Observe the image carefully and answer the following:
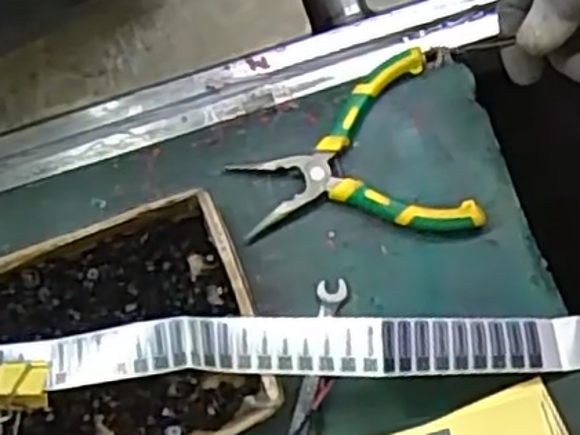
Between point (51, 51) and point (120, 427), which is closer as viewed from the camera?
point (120, 427)

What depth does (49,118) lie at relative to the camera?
0.590 meters

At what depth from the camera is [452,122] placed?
55.1 centimetres

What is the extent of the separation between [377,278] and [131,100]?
0.685ft

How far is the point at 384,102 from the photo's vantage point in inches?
21.78

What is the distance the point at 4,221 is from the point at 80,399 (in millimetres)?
124

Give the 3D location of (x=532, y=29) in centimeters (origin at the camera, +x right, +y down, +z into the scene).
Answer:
(12.5, -9.7, 44.8)

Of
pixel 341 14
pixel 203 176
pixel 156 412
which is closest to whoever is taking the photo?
pixel 156 412

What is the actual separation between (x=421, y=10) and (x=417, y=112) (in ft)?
0.322

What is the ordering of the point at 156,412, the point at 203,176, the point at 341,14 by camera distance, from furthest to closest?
1. the point at 341,14
2. the point at 203,176
3. the point at 156,412

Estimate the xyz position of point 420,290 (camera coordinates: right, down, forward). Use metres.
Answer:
(0.080, 0.045, 0.535)

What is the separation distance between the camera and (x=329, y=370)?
18.69 inches

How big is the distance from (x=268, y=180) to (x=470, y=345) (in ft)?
0.530

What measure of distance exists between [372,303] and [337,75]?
0.535 ft

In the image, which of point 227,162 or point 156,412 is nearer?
point 156,412

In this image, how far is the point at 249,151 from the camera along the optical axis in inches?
21.88

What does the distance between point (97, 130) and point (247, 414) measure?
0.223 meters

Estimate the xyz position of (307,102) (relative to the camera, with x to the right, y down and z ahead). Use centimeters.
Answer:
(1.1, -7.5, 56.5)

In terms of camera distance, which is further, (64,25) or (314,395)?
(64,25)

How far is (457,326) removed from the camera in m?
0.495

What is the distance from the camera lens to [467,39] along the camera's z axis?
0.607 metres

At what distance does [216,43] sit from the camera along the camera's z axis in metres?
0.601

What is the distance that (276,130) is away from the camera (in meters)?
0.557
